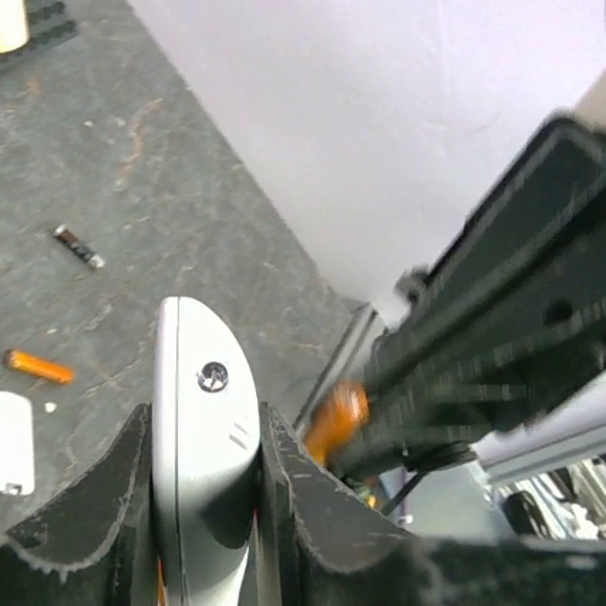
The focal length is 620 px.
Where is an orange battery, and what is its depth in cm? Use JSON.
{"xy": [27, 363], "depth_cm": 36.4}
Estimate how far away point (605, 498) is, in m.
1.233
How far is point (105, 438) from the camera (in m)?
0.392
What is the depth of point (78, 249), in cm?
45.1
